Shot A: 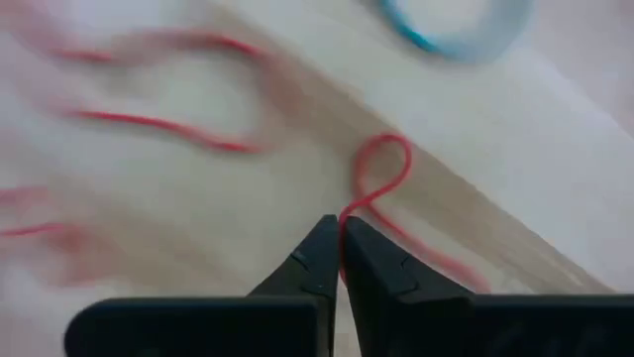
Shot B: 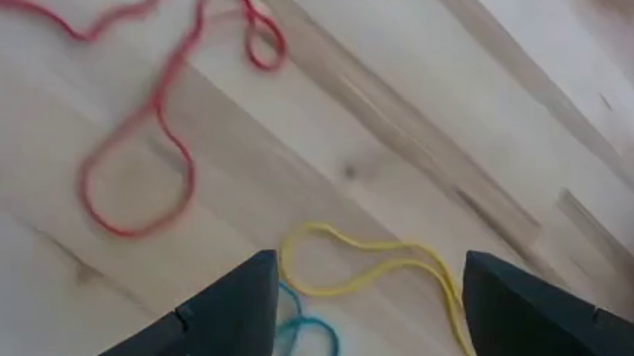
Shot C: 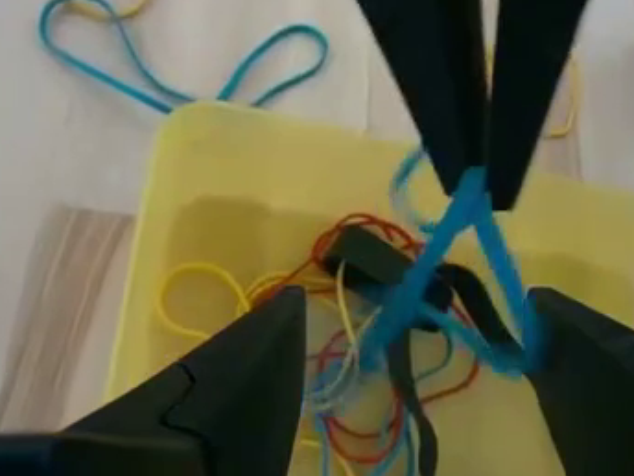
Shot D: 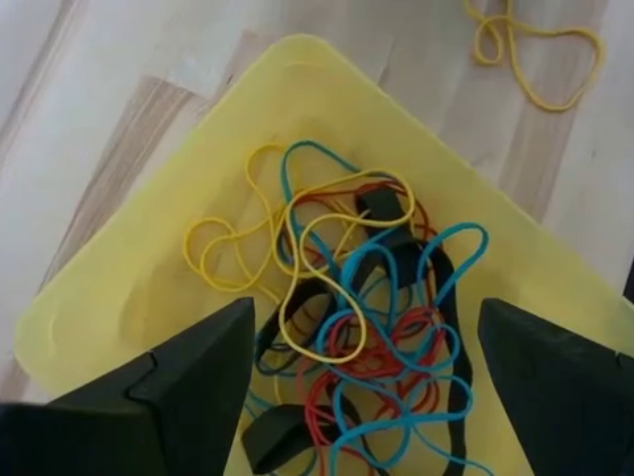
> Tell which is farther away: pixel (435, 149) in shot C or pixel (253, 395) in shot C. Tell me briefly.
Probably pixel (435, 149) in shot C.
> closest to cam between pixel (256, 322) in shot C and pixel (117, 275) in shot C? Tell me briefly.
Going with pixel (256, 322) in shot C.
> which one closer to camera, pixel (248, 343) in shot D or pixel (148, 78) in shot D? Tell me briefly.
The nearer one is pixel (248, 343) in shot D.
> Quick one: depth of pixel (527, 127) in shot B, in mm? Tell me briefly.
263 mm, roughly.
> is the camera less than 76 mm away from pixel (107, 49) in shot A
no
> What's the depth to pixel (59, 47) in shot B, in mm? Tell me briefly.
Approximately 189 mm.
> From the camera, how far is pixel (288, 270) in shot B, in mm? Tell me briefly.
It's about 211 mm away.
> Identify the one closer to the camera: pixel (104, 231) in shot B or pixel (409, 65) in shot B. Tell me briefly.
Pixel (104, 231) in shot B.
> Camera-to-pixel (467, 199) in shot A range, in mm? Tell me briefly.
Depth: 117 mm.
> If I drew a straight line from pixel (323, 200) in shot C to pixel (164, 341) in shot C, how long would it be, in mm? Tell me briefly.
Looks like 90 mm.
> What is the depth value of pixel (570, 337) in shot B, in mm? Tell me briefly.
About 65 mm.
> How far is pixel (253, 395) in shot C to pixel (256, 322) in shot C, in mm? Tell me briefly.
approx 18 mm
